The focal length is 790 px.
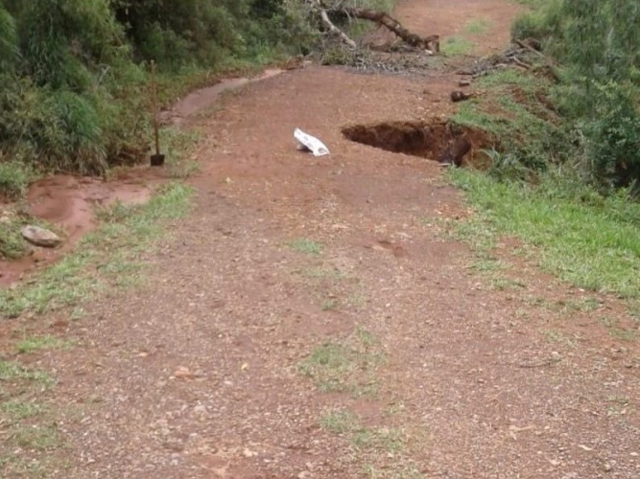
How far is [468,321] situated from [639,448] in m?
1.69

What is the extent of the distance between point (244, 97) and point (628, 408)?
9672 mm

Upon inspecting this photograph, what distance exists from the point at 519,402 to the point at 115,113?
6869 millimetres

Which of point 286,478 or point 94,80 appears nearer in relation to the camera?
point 286,478

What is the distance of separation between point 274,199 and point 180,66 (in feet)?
22.0

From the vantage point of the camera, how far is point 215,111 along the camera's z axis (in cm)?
1201

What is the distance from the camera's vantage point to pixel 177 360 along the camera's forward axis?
490 cm

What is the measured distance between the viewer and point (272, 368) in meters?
4.82

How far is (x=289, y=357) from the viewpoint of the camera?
16.3ft

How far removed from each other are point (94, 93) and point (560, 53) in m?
11.0

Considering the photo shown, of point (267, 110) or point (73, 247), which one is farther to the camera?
point (267, 110)

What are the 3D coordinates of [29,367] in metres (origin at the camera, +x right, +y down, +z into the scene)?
(-1.78, 0.78, 4.78)

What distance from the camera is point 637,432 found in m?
4.30

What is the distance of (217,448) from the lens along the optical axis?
399 cm

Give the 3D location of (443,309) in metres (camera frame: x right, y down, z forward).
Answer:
(0.91, 0.52, 5.82)

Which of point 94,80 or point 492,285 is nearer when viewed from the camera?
point 492,285

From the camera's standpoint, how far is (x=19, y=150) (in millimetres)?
8253

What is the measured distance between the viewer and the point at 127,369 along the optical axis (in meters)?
4.78

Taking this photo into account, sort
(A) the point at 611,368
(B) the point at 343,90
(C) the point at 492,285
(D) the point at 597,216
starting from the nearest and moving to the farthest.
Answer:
(A) the point at 611,368
(C) the point at 492,285
(D) the point at 597,216
(B) the point at 343,90

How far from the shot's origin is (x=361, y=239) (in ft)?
23.6

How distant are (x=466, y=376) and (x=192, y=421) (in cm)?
170

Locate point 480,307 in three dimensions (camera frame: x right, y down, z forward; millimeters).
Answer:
(1198, 506, 5900)

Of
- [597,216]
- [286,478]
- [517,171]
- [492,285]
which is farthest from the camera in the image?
[517,171]
